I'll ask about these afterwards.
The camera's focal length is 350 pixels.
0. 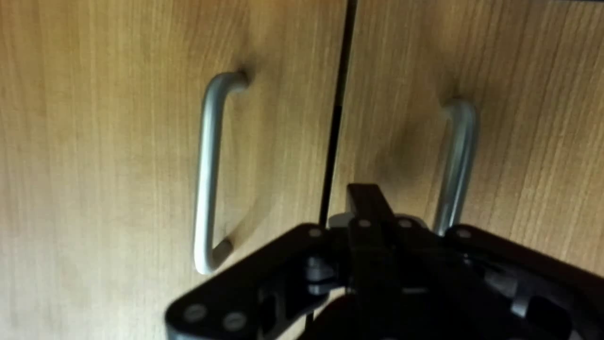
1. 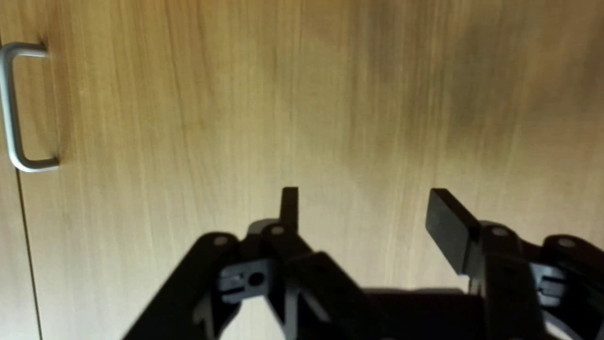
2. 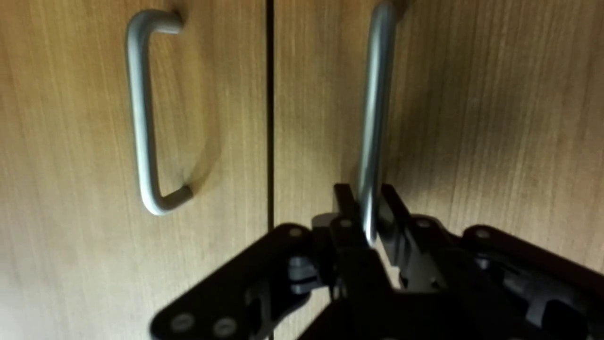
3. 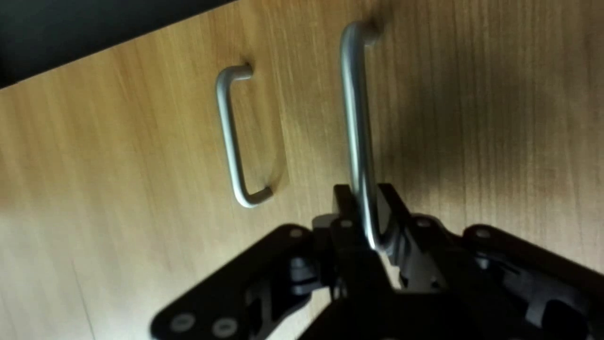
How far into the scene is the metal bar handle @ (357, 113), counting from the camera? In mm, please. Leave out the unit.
152
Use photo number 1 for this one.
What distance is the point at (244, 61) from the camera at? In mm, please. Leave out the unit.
227
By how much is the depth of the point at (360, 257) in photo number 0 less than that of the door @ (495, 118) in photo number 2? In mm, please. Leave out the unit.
58
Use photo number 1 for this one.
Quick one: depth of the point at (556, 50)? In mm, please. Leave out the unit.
166
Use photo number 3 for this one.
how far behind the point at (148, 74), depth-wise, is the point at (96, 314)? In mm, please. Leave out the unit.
183
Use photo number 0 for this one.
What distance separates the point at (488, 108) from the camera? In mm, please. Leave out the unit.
167
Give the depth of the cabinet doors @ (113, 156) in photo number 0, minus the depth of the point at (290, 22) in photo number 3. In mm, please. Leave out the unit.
-31
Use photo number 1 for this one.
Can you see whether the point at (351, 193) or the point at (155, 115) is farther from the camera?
point at (155, 115)
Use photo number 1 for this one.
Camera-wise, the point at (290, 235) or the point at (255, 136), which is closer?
point at (290, 235)
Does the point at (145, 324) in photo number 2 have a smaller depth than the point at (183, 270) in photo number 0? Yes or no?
No.
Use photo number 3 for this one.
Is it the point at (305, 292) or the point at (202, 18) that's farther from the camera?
point at (202, 18)
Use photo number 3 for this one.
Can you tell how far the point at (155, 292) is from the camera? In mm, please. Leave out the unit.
405
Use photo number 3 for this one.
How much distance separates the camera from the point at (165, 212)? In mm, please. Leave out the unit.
355
